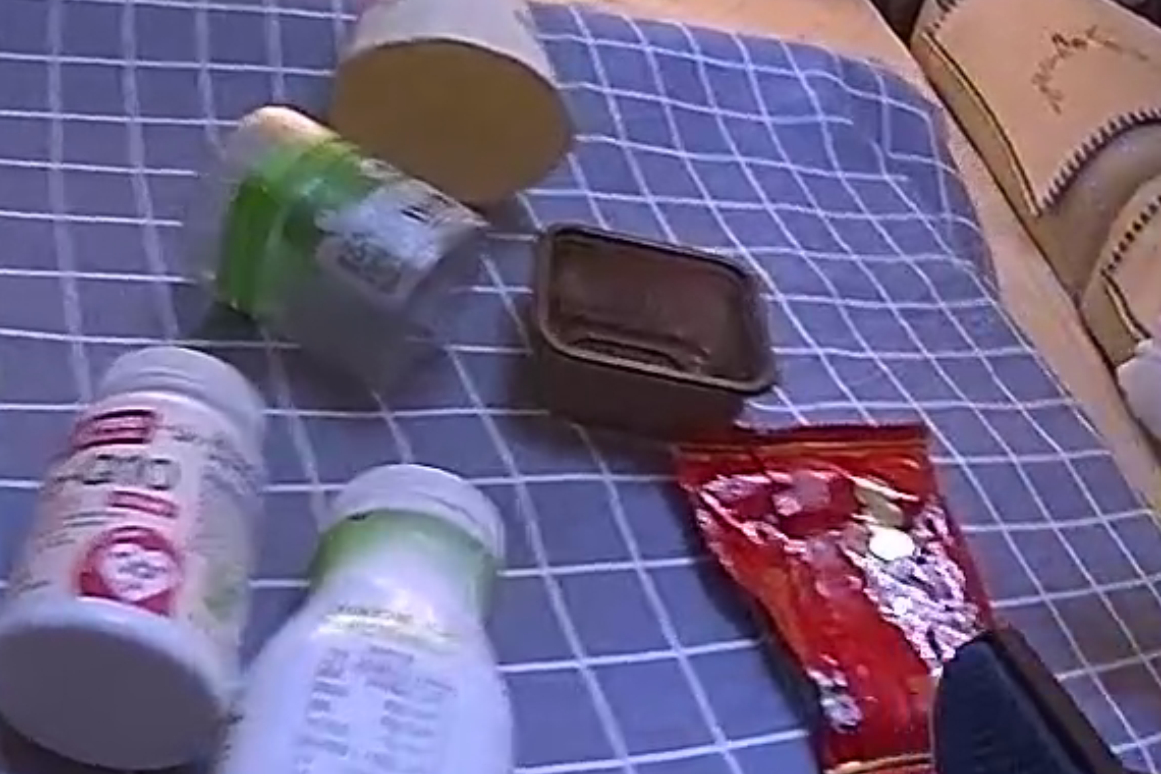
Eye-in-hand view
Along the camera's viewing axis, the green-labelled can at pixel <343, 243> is 12.5 in out.
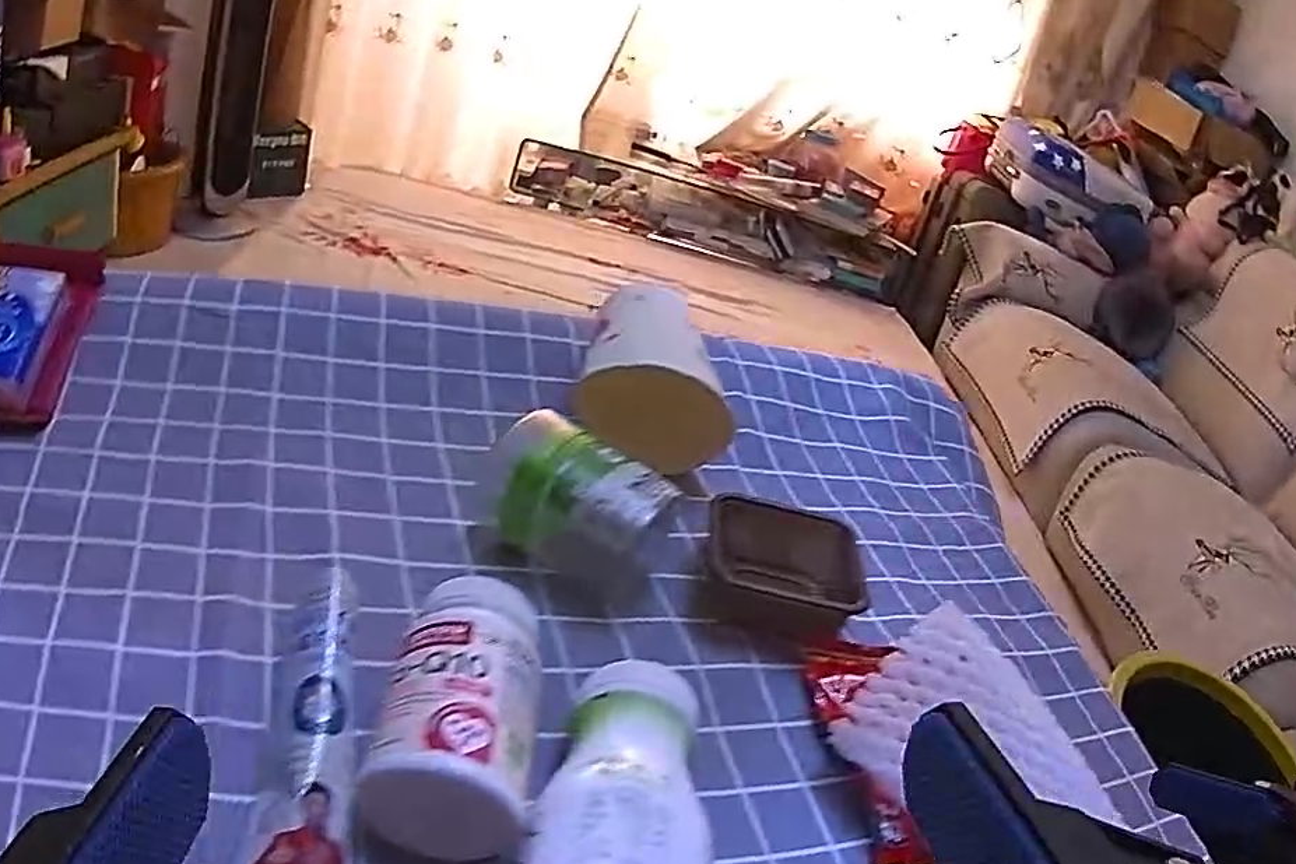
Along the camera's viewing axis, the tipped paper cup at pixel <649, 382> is 15.4 in out.
